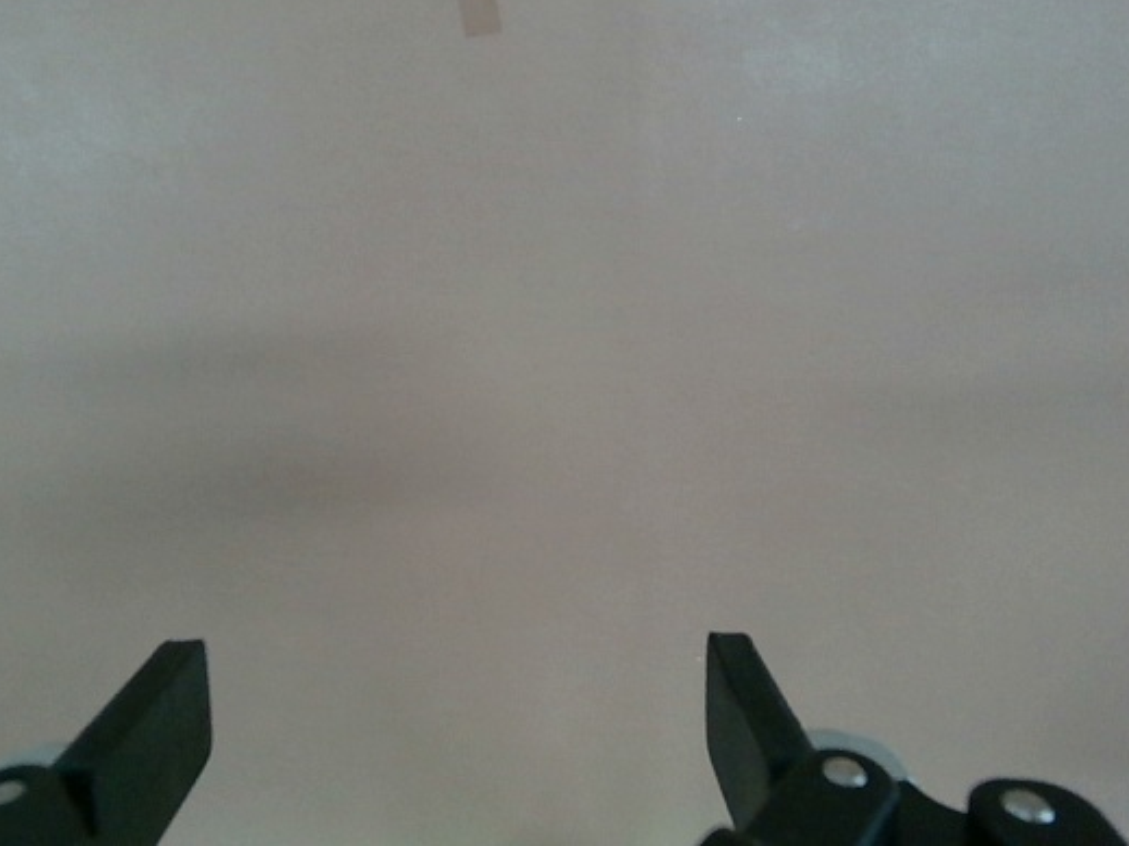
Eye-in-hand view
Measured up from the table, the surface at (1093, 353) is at 0 inches.
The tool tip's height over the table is 16 inches.
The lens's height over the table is 22 inches.
